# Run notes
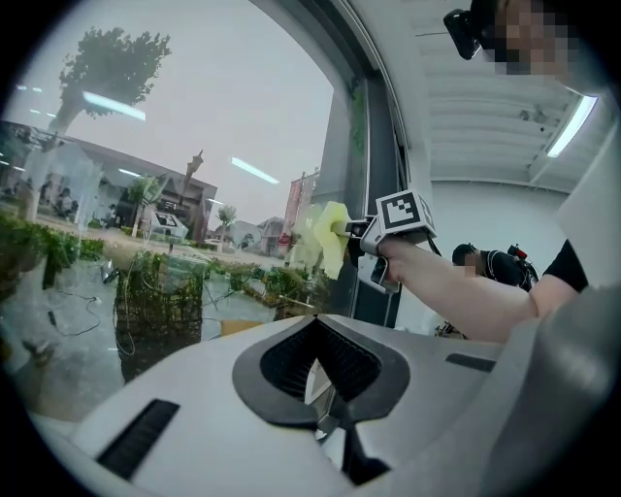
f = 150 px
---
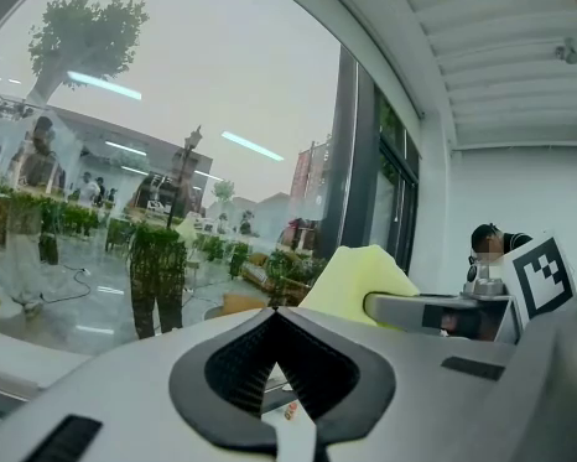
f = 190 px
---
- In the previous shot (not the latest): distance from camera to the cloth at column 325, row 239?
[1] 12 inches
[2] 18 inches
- [1]
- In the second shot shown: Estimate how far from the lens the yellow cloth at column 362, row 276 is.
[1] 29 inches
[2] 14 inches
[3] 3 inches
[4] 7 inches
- [4]
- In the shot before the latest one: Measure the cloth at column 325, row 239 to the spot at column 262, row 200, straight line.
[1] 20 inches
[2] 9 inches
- [2]
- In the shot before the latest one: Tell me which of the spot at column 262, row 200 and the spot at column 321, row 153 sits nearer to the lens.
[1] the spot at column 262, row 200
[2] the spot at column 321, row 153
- [1]
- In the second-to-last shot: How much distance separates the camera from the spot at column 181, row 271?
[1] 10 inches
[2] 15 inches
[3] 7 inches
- [1]
